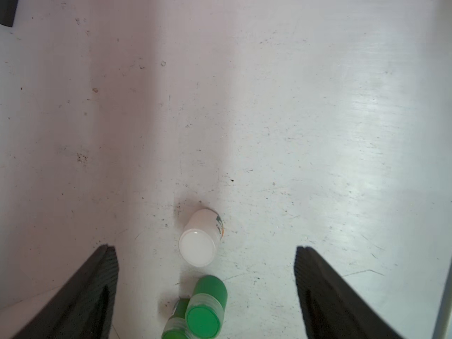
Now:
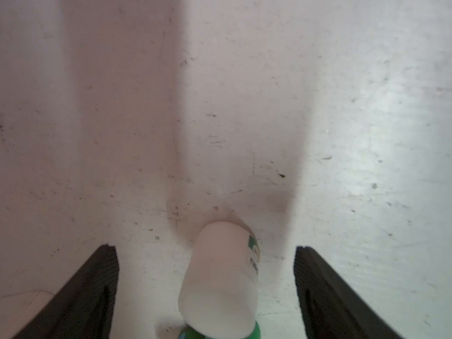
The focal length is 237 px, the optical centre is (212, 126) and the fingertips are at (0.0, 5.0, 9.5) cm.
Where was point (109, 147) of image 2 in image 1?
[145, 168]
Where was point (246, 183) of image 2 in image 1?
[215, 185]
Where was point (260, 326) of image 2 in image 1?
[227, 288]
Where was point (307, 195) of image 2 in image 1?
[244, 191]
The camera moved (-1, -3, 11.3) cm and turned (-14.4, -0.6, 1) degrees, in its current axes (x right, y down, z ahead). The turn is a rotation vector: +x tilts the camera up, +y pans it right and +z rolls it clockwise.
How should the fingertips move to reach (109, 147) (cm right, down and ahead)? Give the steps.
In image 1: (145, 168)
Lens distortion: small
With the camera's turn undone = (145, 168) rotated by (14.4, 0.6, -1) degrees = (149, 109)
Shift in x = 149 - 109 = 40 px
Pixels from centre = 149 - 212 = -63 px
Depth = (focal length · move right - pixels from centre · move ahead) / shift = (237 · (-1) - (-63) · 11.3) / 40 = (-237 - (-711.9)) / 40 = 474.9 / 40 = 11.9 cm
Right of the camera = (x - centre x) · depth / focal length = (109 - 212) · 11.9 / 237 = -5.2 cm
Down from the camera = (y - centre y) · depth / focal length = (147 - 126) · 11.9 / 237 = 1.1 cm
Offset = (right, down, depth) - fingertips = (-5.2, 1.1, 11.9) - (0.0, 5.0, 9.5) = (-5.2, -3.9, 2.4) cm
Between the fingers? no
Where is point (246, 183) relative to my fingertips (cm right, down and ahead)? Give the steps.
In image 1: (215, 185)
Lens distortion: small
With the camera's turn undone = (215, 185) rotated by (14.4, 0.6, -1) degrees = (218, 124)
Shift in y = 124 - 183 = -59 px
Pixels from centre = 124 - 126 = -2 px
Depth = (focal length · move down - pixels from centre · move ahead) / shift = (237 · (-3) - (-2) · 11.3) / (-59) = (-711 - (-22.6)) / (-59) = -688.4 / (-59) = 11.7 cm
Right of the camera ≈ 1.7 cm
Down from the camera ≈ 2.6 cm
Offset = (right, down, depth) - fingertips = (1.7, 2.6, 11.7) - (0.0, 5.0, 9.5) = (1.7, -2.4, 2.2) cm
Between the fingers? no
